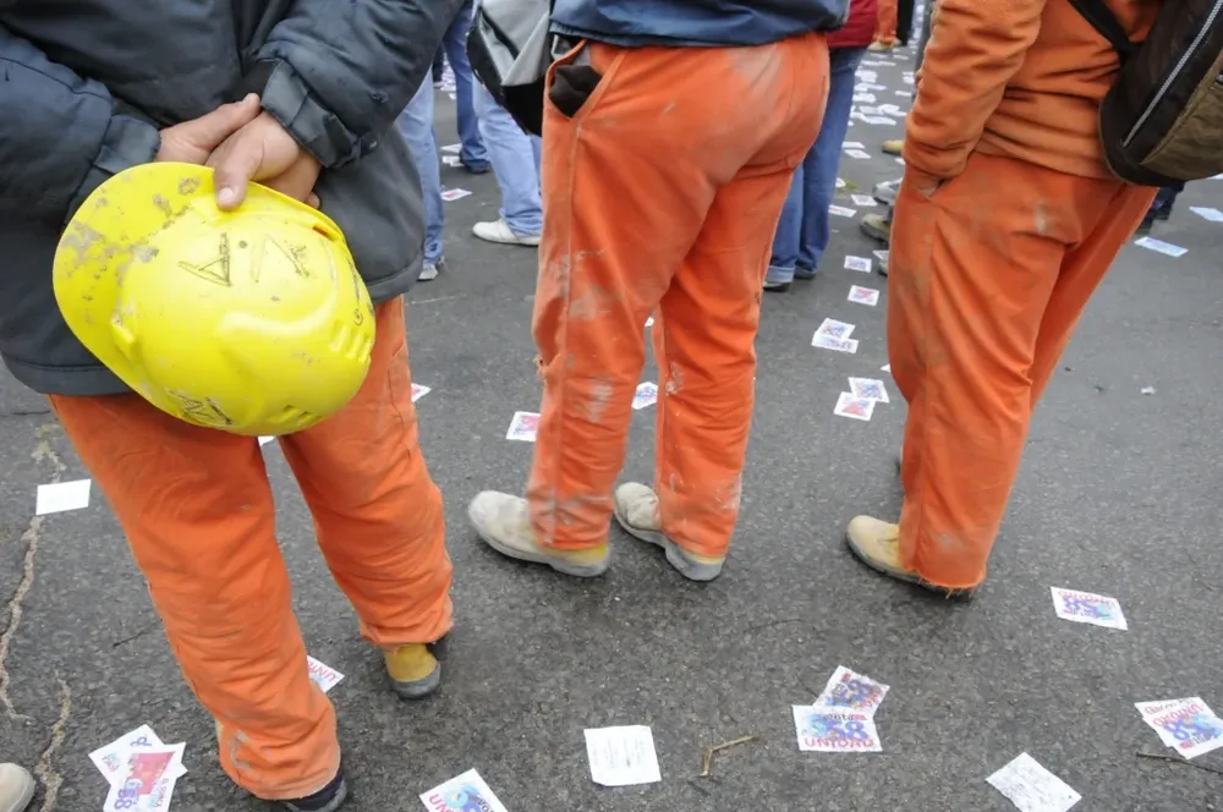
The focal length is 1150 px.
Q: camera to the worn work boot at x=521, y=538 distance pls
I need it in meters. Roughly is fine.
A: ~1.98 meters
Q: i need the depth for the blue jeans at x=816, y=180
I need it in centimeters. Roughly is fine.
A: ~304 centimeters
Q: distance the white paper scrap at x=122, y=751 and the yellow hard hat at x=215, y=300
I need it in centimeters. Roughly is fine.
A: ~88 centimeters
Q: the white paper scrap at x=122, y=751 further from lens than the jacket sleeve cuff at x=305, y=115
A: yep
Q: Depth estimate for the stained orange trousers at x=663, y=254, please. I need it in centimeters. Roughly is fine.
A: ~161 centimeters
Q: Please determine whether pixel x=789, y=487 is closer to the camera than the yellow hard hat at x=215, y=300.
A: nope
